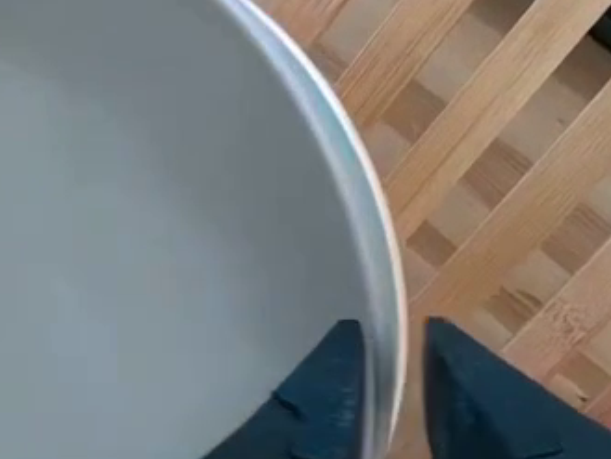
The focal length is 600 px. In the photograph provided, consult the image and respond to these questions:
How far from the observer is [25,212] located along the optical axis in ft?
0.551

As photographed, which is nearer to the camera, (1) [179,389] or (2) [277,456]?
(2) [277,456]

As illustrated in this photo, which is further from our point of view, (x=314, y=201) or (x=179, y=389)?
(x=179, y=389)

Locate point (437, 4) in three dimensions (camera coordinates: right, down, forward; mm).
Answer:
(34, -58, 154)

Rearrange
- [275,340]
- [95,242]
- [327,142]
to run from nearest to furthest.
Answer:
[327,142]
[275,340]
[95,242]

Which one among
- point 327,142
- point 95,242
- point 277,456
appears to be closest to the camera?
point 277,456

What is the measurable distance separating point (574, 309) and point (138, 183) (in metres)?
0.117

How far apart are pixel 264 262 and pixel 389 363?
3.7cm

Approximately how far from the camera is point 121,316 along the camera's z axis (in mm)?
163

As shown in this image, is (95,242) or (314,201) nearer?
(314,201)

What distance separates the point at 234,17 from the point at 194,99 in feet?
0.082

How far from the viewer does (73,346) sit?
0.561ft

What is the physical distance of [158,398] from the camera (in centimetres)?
16.1

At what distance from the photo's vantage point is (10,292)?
17.6 centimetres

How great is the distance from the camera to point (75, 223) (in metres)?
0.163

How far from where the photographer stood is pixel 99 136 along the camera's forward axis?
153 millimetres

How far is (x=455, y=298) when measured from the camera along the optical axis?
162 millimetres

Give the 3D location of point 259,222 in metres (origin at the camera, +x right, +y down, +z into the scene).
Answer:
(-0.010, -0.002, 0.136)

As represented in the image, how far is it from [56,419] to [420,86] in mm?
237

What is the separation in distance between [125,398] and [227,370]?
36 millimetres

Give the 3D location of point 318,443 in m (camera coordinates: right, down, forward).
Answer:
(0.001, 0.022, 0.062)

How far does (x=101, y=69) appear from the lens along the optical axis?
145 mm

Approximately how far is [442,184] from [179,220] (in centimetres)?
6.9
